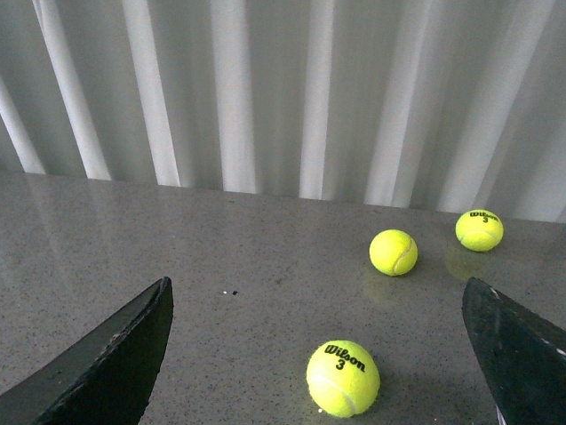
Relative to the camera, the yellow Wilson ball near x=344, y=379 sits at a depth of 12.4 in.
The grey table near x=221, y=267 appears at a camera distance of 21.0 in.
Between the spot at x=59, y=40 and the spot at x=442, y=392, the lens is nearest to the spot at x=442, y=392.
